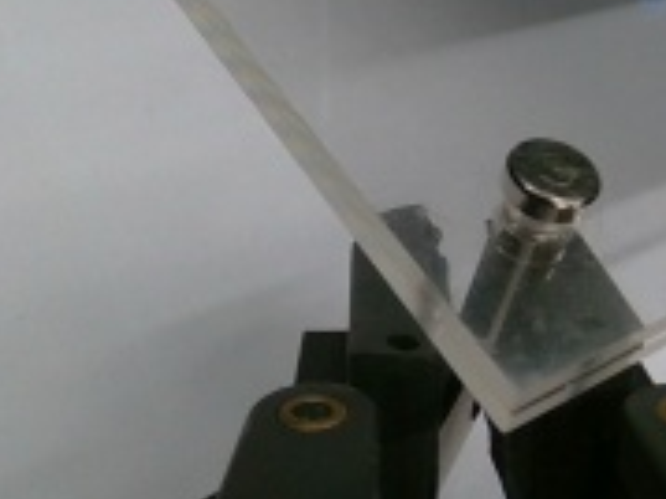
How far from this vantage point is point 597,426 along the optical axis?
7.5 cm

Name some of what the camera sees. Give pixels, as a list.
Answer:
- metal post [545,210]

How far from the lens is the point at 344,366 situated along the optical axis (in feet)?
0.28

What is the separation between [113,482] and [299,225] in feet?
0.17

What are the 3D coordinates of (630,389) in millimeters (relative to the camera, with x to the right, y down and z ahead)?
(29, 14, 77)

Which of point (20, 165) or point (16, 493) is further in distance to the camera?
point (20, 165)

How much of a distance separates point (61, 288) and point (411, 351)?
6.7 centimetres

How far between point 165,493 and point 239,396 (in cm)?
1.8

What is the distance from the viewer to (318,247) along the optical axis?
0.14 metres

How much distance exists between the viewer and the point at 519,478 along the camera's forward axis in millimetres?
79

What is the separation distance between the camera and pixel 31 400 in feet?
0.38

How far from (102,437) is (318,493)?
0.203 ft

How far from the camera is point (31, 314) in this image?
12.3cm

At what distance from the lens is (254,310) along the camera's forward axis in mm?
132

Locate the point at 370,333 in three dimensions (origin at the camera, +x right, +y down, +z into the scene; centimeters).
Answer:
(0.4, 0.9, 8.5)

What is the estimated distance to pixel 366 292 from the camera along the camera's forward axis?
91mm

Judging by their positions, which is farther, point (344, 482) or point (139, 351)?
point (139, 351)

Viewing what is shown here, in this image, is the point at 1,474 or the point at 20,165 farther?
the point at 20,165
